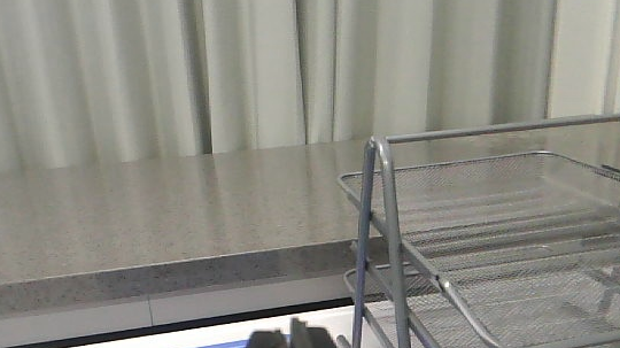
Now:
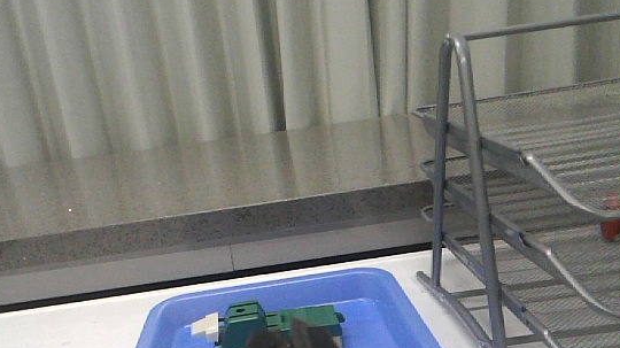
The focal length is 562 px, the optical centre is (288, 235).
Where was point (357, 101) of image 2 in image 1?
[285, 129]
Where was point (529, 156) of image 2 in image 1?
[446, 283]
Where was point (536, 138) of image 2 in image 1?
[454, 219]
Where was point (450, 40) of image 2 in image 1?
[374, 143]
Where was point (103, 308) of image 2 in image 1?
out of view
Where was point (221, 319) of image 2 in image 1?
out of view
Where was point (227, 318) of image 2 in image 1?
out of view
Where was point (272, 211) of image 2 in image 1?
[194, 268]
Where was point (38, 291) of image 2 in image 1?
out of view
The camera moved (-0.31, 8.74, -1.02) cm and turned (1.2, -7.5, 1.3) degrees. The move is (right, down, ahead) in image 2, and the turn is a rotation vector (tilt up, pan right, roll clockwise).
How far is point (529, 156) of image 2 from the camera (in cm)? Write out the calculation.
Same point in image 1: (446, 283)
Lens distortion: small
Without the rotation = (446, 283) rotated by (-1.2, 7.5, -1.3) degrees = (531, 293)
Shift in y = 293 - 156 = 137 px
Pixels from centre = 293 - 235 = 58 px
Depth = (focal length * move down - pixels from centre * move ahead) / shift = (562 * 8.74 - 58 * (-1.02)) / 137 = (4911.88 - (-59.16)) / 137 = 4971.04 / 137 = 36.3 cm
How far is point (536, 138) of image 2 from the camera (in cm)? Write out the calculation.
Same point in image 1: (454, 219)
Lens distortion: small
Without the rotation = (454, 219) rotated by (-1.2, 7.5, -1.3) degrees = (537, 225)
Shift in y = 225 - 138 = 87 px
Pixels from centre = 225 - 235 = -10 px
Depth = (focal length * move down - pixels from centre * move ahead) / shift = (562 * 8.74 - (-10) * (-1.02)) / 87 = (4911.88 - 10.2) / 87 = 4901.68 / 87 = 56.3 cm
